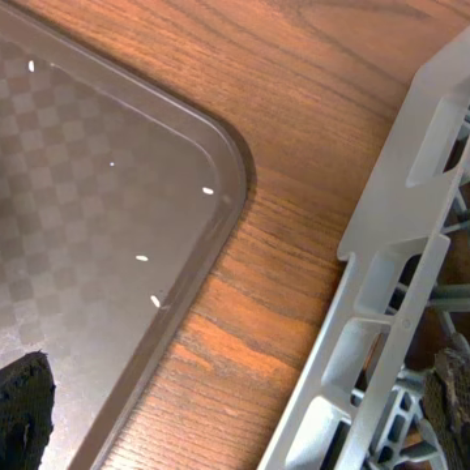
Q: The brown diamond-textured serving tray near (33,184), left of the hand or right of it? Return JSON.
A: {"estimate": "left"}
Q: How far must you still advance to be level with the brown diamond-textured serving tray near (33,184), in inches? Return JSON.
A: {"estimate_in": 6.6}
